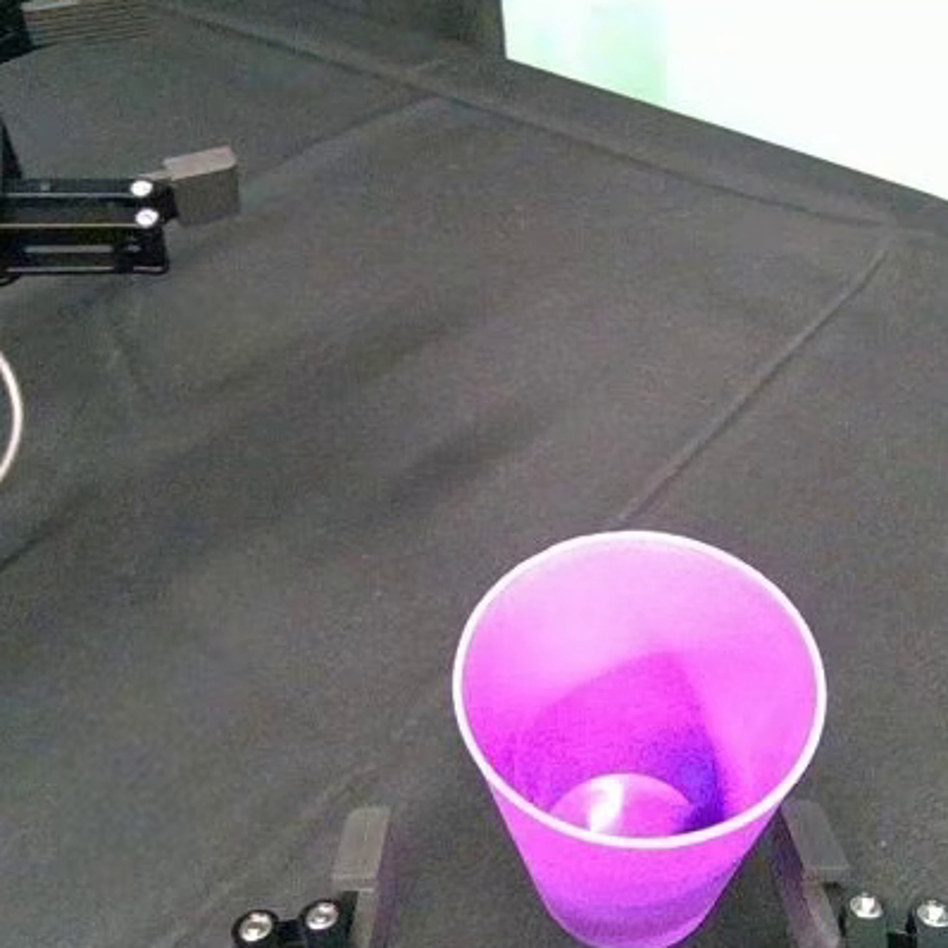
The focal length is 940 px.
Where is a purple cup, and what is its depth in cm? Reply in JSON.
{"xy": [639, 684], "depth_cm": 21.1}
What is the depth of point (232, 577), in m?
0.290
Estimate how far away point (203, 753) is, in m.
0.250
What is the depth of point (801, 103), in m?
0.720
